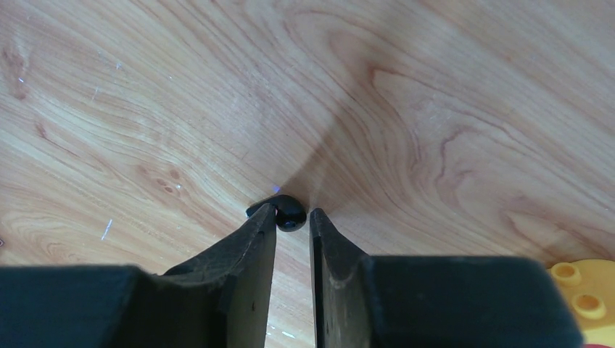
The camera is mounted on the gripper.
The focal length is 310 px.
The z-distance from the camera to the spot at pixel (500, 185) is 12.7 cm.
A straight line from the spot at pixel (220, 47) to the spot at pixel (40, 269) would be 11.1 cm long.
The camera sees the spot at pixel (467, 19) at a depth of 10.4 cm.
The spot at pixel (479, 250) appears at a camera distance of 14.4 cm.
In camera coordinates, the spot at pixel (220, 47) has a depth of 12.6 cm.
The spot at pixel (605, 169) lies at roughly 11.6 cm from the camera.
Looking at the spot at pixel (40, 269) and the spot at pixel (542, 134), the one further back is the spot at pixel (542, 134).
